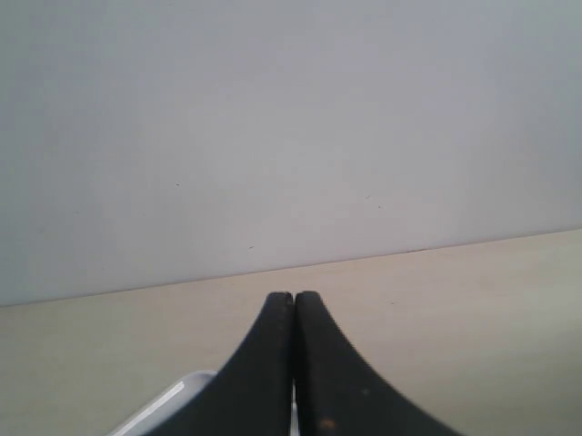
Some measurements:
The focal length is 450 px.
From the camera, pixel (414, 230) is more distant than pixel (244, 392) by 63 cm.
